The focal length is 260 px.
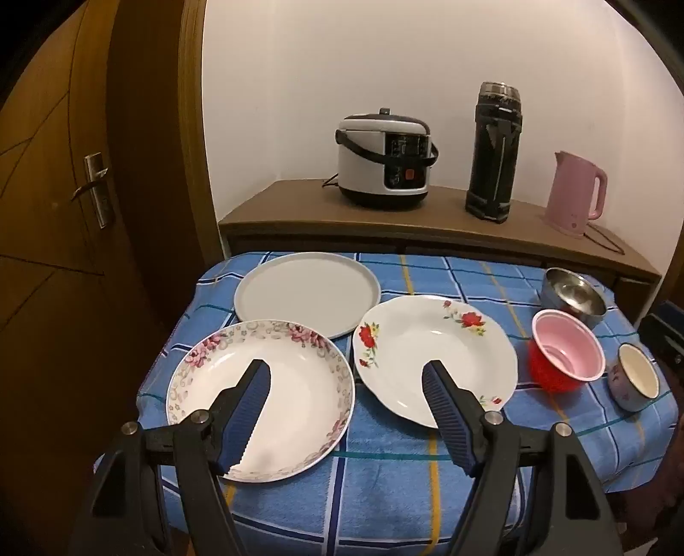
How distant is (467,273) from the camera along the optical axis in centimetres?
41.3

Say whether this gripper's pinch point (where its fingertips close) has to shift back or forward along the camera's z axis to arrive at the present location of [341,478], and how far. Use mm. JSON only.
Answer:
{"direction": "forward", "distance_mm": 38}

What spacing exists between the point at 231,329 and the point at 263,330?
3.6 cm

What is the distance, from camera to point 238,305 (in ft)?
1.088

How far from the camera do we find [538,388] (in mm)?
225

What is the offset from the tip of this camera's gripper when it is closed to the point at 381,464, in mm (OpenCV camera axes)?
(31, 102, 48)

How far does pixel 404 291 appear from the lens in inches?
14.66

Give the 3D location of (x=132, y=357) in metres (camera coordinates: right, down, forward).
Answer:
(-0.489, 0.147, 0.446)

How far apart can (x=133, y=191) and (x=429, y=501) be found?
0.642 m

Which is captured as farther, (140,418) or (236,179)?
(236,179)

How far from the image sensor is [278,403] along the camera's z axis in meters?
0.225

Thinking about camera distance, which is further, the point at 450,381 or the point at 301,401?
the point at 301,401

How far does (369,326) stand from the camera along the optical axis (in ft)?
0.922

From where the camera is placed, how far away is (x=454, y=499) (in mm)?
146

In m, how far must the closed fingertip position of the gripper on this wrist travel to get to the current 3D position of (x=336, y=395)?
0.111

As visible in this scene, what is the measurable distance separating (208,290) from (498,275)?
1.649ft

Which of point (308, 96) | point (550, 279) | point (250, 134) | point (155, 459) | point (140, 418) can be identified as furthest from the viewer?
point (308, 96)

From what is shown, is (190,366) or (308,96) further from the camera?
(308,96)

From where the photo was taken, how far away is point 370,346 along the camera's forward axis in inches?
10.43

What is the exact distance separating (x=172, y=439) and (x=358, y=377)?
0.669 ft

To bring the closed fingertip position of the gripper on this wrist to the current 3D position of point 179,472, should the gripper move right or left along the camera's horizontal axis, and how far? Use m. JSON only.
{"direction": "left", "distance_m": 0.043}

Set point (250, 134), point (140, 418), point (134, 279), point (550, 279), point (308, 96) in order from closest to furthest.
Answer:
point (140, 418) → point (550, 279) → point (134, 279) → point (250, 134) → point (308, 96)

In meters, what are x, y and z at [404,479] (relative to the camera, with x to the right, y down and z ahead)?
(0.048, 0.146, 0.166)

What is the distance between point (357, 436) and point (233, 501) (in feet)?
0.393

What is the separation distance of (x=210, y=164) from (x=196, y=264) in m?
0.200

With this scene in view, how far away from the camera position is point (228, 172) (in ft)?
1.623

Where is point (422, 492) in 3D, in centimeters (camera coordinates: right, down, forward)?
(6.1, 15.4, 15.5)
